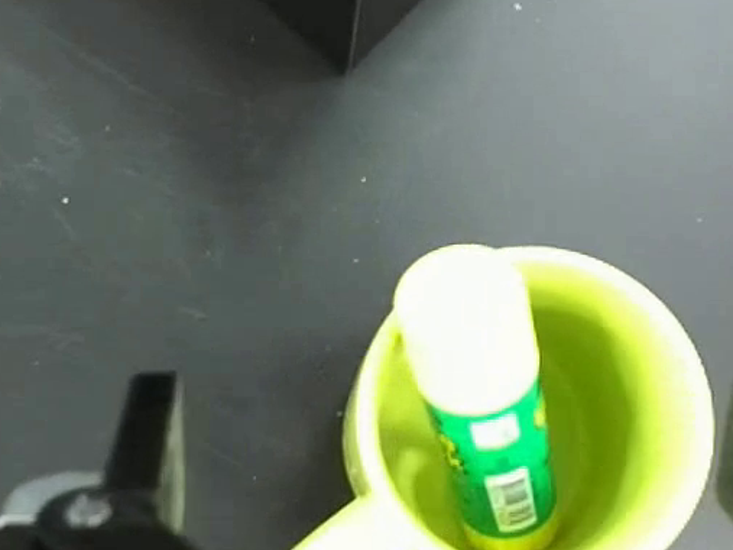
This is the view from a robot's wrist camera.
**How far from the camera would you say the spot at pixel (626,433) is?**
0.29 metres

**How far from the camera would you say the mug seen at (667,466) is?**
0.27 metres

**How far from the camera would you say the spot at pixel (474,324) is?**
0.24 metres

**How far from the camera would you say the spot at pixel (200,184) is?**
0.37 metres

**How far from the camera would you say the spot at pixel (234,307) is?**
0.36 metres

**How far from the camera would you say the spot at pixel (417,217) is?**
0.37 metres

